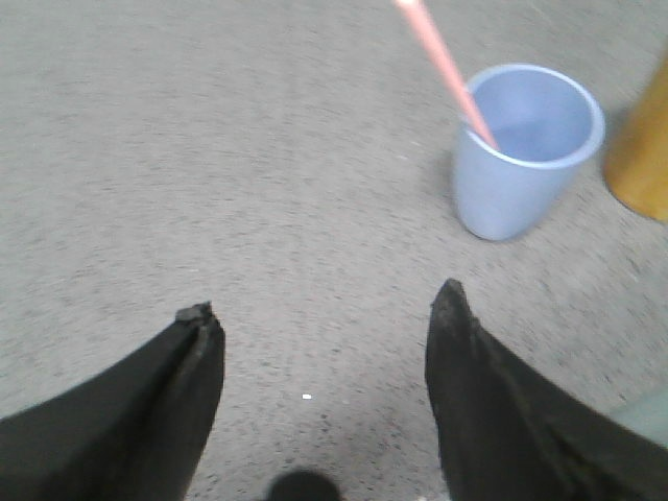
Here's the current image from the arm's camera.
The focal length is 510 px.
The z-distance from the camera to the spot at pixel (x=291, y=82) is 471 millimeters.
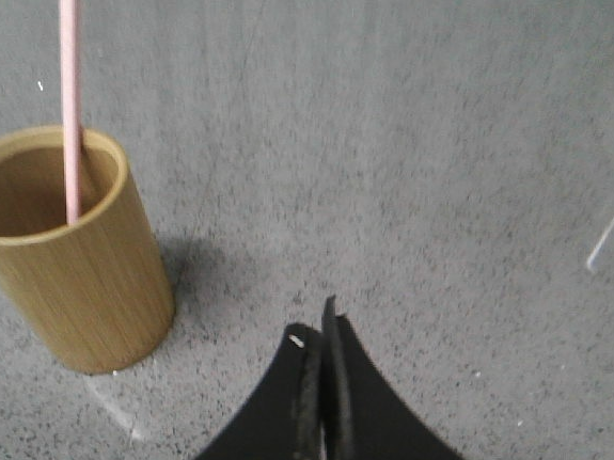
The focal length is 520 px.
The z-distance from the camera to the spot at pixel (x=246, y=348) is 336 millimeters.
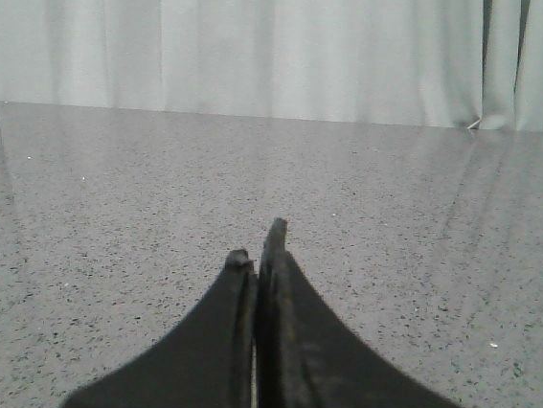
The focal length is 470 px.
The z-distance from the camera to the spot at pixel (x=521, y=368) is 249 millimeters.
